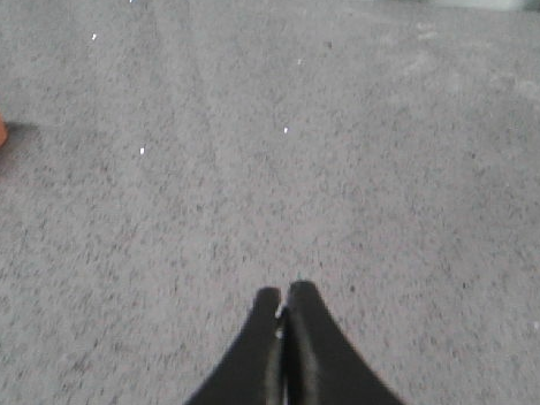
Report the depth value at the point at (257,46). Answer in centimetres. 60.0 cm.
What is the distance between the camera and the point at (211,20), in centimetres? 63.8 cm.
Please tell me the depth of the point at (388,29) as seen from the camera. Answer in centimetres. 62.6 cm.
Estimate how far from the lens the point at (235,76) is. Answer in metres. 0.558 m.
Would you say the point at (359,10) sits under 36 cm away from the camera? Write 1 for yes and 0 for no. 0
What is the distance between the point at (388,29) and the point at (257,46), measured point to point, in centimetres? 15.3 cm.
